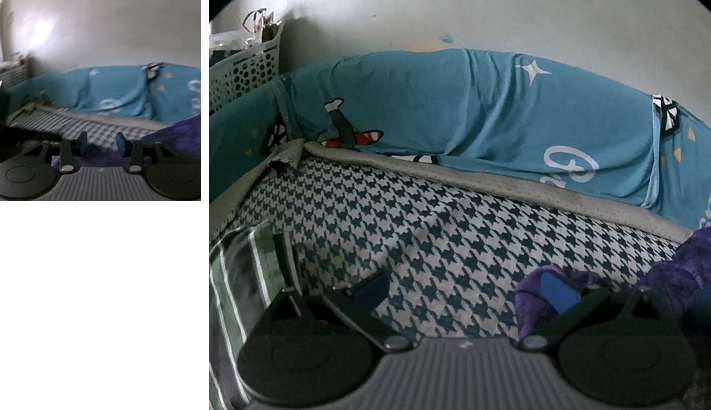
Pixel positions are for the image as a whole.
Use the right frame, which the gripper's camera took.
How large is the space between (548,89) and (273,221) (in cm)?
40.9

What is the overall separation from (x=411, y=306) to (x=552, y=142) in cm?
25.6

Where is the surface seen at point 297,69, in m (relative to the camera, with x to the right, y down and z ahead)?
(-0.373, -0.327, 0.339)

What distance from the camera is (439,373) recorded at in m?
0.049

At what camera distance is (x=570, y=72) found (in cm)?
24.3

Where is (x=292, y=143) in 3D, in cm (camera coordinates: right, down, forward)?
(-34.6, -14.7, 35.6)

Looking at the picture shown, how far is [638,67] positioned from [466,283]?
1.373 feet

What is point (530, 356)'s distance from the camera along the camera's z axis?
5.5cm

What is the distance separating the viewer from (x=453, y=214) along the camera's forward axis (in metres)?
0.269

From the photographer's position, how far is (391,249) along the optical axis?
0.228 metres

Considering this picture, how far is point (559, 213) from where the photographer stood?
281mm

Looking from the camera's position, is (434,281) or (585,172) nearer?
(434,281)

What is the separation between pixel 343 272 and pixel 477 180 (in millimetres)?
196

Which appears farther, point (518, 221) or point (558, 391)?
point (518, 221)

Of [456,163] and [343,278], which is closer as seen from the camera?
[343,278]

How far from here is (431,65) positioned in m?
0.279

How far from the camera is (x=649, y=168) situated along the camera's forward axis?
242 millimetres
